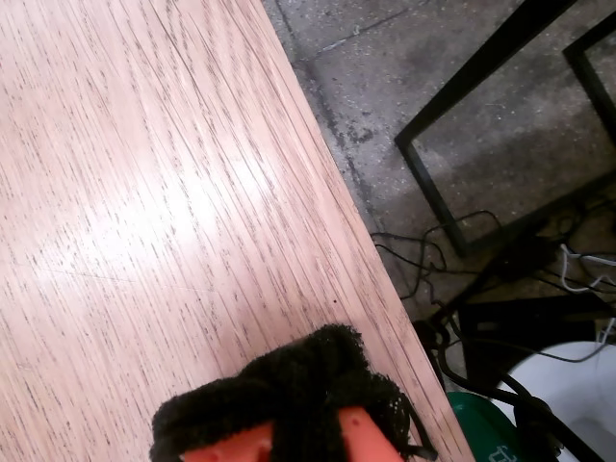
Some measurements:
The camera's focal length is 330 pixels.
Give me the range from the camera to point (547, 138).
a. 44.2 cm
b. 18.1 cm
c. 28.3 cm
a. 44.2 cm

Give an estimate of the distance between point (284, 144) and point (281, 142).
0.1 cm

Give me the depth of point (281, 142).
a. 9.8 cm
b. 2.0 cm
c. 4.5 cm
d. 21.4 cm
a. 9.8 cm

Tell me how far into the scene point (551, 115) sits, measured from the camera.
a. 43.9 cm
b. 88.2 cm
a. 43.9 cm

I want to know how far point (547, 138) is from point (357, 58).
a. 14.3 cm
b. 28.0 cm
b. 28.0 cm

